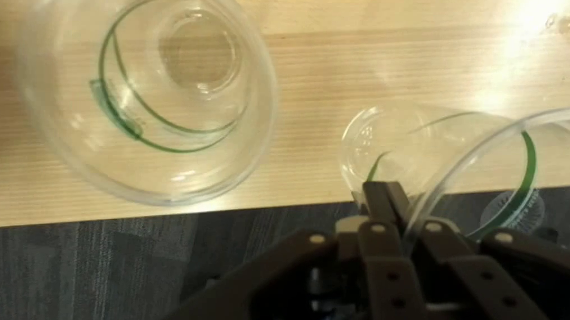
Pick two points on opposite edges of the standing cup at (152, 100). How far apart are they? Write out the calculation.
Actual span ≈ 16.9 cm
Edge pixels: (25, 100), (275, 100)
Span in the image = 275 - 25 = 250 px
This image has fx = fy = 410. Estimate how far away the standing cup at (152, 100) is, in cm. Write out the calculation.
Distance = focal length · actual span / span in the image = 410 · 16.9 / 250 = 27.7 cm
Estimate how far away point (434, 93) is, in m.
0.296
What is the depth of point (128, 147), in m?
0.297
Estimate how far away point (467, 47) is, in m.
0.284
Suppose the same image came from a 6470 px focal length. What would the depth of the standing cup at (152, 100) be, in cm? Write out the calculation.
Distance = focal length · actual span / span in the image = 6470 · 16.9 / 250 = 437.4 cm
